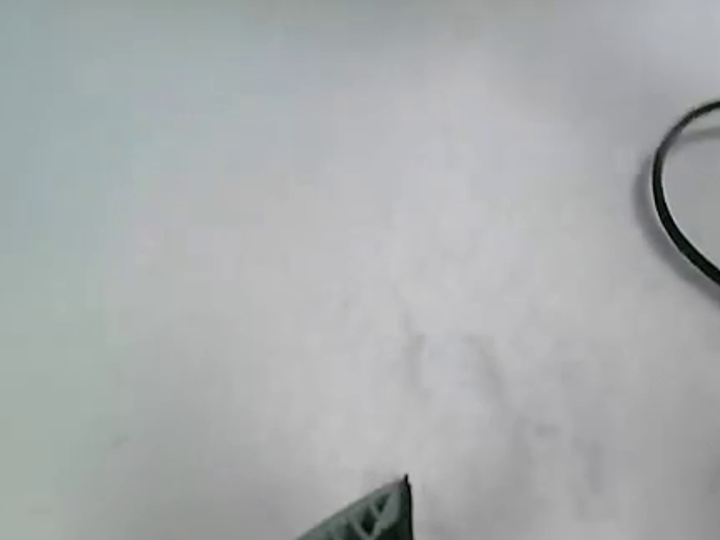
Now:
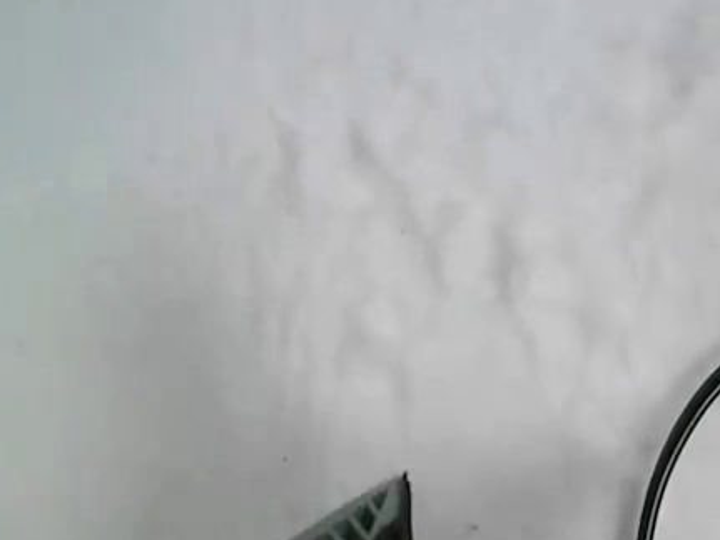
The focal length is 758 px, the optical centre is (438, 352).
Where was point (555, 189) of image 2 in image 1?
[637, 443]
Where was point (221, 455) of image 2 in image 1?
out of view
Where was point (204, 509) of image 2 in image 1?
out of view
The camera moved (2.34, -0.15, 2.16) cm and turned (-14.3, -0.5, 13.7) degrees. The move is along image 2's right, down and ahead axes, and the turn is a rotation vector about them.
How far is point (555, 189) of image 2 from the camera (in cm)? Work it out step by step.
In image 1: (637, 443)
Lens distortion: small
Corrected for the turn = (637, 443) rotated by (14.3, 0.5, -13.7) degrees = (639, 203)
Parallax in x = 639 − 555 = 84 px
Pixels from centre = 639 − 438 = 201 px
Depth = (focal length × move right − pixels from centre × move ahead) / parallax = (758 × 2.34 − 201 × 2.16) / 84 = (1773.72 − 434.16) / 84 = 1339.56 / 84 = 15.9 cm
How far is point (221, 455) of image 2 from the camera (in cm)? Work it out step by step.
In image 1: out of view, so can't triangulate
Depth by eye ≈ 16.8 cm
